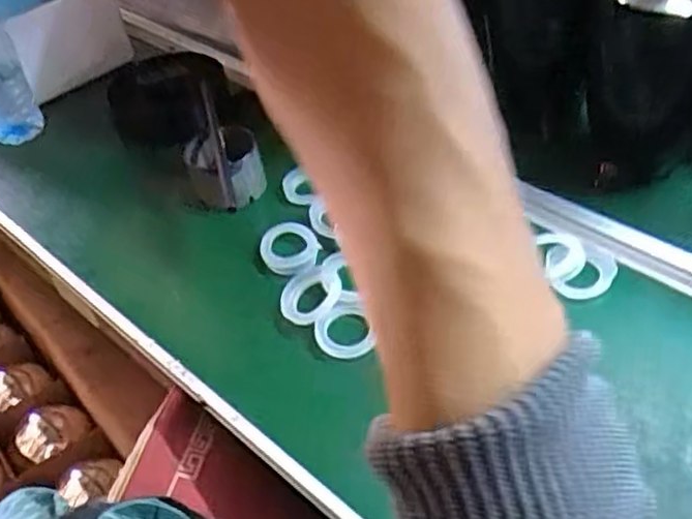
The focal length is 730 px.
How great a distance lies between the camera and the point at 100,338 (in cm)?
89.2

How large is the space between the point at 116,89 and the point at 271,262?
36.6cm

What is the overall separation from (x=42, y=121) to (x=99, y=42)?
120 millimetres

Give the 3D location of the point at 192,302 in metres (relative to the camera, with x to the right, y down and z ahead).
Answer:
(-0.144, 0.040, 0.683)

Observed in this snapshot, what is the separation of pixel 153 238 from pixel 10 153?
266mm

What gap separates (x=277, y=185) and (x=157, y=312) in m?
0.181

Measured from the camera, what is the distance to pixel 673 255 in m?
0.640

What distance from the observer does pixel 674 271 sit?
0.633 meters

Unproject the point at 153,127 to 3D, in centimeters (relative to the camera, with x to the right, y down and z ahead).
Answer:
(-22.4, -15.4, 84.3)

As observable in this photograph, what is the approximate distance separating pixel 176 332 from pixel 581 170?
17.06 inches

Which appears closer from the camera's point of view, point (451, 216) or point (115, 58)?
point (451, 216)

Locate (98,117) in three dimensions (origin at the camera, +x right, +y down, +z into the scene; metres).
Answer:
(-0.300, -0.173, 0.878)

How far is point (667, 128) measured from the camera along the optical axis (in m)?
0.688

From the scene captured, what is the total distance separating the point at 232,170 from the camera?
715 mm

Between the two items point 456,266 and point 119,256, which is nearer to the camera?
point 456,266

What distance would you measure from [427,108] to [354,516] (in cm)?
39.2

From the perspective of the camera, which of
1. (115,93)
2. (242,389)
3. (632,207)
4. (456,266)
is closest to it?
(456,266)

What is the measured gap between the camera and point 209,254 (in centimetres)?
70.9

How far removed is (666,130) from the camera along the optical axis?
27.08 inches

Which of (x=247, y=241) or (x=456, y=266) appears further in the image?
(x=247, y=241)

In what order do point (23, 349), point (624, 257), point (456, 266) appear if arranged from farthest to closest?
point (23, 349) > point (624, 257) > point (456, 266)

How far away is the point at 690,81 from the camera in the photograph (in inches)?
25.50

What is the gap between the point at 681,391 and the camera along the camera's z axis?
548mm
